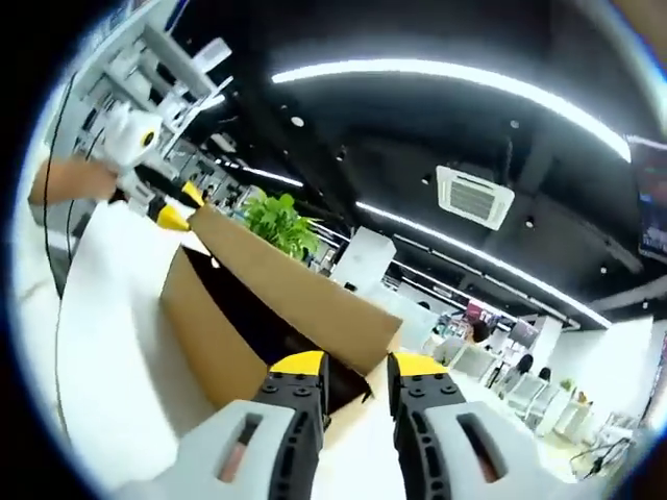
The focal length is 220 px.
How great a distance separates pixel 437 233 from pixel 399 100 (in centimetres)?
255.5

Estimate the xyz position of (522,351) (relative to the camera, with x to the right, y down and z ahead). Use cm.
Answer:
(278.8, 159.2, 249.4)

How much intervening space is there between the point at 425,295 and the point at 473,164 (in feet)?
10.36

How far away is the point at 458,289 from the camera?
4513 mm

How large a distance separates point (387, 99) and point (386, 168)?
1216 millimetres

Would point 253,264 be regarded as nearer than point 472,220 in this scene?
Yes

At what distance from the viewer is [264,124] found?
3359mm

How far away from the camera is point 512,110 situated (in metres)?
1.23

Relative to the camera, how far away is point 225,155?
4390 mm

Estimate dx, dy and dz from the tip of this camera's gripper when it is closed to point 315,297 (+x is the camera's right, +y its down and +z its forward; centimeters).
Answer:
(-3.3, -2.9, 0.4)

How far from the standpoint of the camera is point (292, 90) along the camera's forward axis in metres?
2.33

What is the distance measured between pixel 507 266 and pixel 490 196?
6.418 feet

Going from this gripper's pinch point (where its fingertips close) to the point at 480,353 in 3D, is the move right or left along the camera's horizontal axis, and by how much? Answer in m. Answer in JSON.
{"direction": "right", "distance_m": 1.209}

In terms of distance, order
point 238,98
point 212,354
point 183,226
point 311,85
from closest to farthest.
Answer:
point 212,354 → point 183,226 → point 311,85 → point 238,98

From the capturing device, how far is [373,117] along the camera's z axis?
2267 mm

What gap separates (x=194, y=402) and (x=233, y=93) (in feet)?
14.24

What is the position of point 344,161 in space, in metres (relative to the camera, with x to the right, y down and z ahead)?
(-0.115, -1.536, 3.444)

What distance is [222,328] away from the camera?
0.15 m

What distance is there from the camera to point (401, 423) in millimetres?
61

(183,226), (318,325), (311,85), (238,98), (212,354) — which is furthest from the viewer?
(238,98)

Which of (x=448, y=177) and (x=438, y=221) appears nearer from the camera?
(x=448, y=177)

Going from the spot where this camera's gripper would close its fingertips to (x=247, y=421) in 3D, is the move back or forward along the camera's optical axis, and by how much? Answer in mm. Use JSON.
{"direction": "back", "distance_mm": 80}

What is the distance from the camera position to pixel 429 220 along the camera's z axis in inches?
143.29

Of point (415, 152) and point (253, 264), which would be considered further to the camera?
point (415, 152)

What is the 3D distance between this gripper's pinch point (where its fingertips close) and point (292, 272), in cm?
7.0

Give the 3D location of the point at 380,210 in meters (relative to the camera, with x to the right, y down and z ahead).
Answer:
(0.581, -0.846, 4.241)

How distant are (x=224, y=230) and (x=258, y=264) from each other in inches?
3.02
